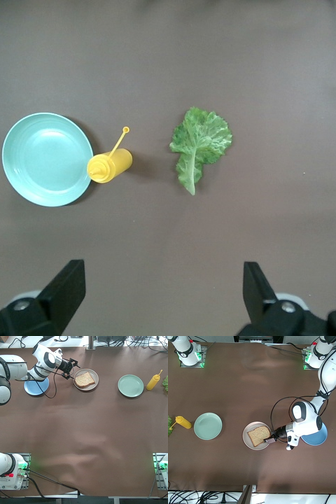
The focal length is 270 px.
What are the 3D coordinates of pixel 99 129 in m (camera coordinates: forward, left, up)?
(0.586, 0.144, 0.081)

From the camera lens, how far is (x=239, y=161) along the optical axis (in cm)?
56.4

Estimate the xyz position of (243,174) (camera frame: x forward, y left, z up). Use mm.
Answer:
(567, -160, -14)

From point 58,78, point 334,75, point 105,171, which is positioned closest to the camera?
point 105,171

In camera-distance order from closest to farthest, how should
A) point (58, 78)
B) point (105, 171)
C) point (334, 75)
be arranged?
point (105, 171) < point (334, 75) < point (58, 78)

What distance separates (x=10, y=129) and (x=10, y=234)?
24.0cm

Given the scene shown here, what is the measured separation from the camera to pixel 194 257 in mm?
605

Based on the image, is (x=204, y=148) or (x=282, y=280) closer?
(x=204, y=148)

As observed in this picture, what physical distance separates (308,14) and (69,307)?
2.023 feet

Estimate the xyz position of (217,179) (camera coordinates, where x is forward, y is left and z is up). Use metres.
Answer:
(0.575, -0.107, -0.025)

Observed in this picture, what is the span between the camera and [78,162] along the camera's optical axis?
0.594 meters

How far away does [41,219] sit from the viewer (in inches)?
24.86

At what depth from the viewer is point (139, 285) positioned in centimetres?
63.0

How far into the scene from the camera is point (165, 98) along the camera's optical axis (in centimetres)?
56.2

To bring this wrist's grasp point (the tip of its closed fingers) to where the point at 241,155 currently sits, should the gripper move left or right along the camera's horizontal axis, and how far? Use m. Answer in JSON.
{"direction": "right", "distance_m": 0.156}

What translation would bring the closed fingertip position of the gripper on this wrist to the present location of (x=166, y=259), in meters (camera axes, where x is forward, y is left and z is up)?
(0.450, 0.003, -0.147)

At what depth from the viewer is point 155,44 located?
548 millimetres

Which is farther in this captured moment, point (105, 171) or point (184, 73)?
point (184, 73)

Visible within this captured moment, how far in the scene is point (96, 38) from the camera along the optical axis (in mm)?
560

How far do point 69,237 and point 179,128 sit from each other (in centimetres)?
35.4

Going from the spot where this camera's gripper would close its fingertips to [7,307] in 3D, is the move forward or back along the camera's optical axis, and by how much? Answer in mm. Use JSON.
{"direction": "back", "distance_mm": 55}

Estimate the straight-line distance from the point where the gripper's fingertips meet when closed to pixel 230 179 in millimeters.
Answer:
431

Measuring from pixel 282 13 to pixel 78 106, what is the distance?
17.79 inches

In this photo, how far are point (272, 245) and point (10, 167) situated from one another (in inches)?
23.35

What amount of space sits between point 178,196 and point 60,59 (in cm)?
37.9

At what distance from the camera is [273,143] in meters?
0.551

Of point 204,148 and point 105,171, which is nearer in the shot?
point 105,171
